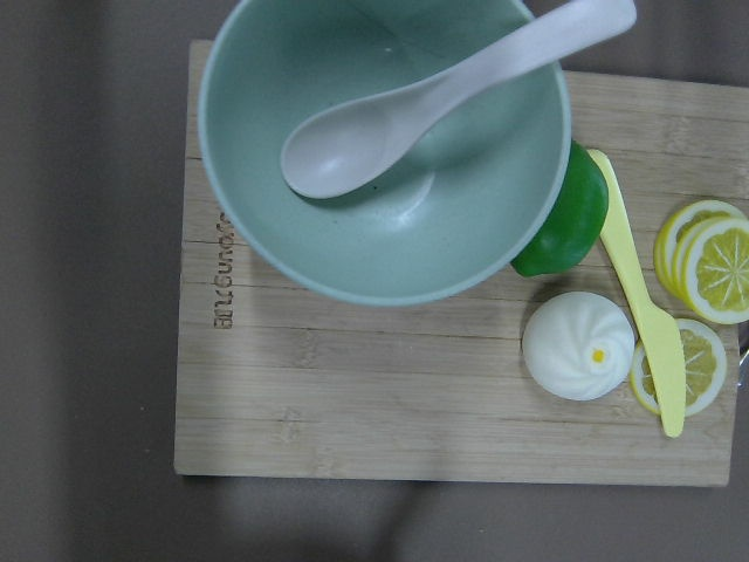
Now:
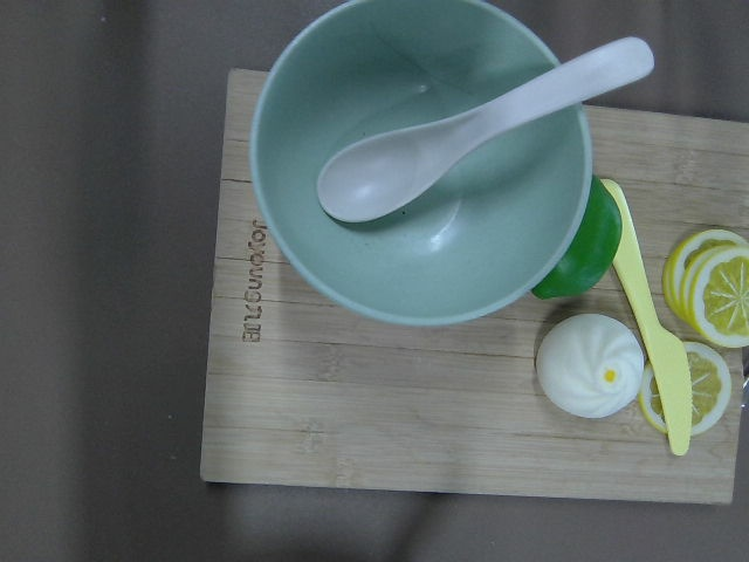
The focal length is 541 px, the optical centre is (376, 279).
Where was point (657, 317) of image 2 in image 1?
[648, 294]
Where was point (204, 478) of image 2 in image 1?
[178, 471]
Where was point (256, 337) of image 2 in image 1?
[228, 324]
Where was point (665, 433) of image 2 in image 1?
[658, 415]
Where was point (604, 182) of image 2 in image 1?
[590, 152]
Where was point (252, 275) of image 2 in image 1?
[221, 259]
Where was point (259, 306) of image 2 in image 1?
[230, 291]
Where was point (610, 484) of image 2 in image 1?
[601, 468]
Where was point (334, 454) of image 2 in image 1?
[313, 444]
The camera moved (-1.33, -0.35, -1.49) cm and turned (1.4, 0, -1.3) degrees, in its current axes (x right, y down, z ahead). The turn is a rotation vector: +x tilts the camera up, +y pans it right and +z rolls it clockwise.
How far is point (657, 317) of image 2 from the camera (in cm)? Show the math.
Match in image 1: (648, 294)
Lens distortion: small
Without the rotation = (648, 294) rotated by (-1.4, 0, 1.3) degrees = (648, 313)
Disparity in x = 648 - 657 = -9 px, too small to triangulate
Depth by eye ≈ 33.1 cm
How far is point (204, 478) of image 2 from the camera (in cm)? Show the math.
Match in image 1: (178, 471)
Lens distortion: small
Without the rotation = (178, 471) rotated by (-1.4, 0, 1.3) degrees = (172, 481)
Disparity in x = 172 - 204 = -32 px
Pixels from centre = 172 - 376 = -204 px
Depth = (focal length × move right - pixels from centre × move ahead) / disparity = (541 × (-1.33) - (-204) × (-1.49)) / (-32) = (-719.53 - 303.96) / (-32) = -1023.49 / (-32) = 32.0 cm
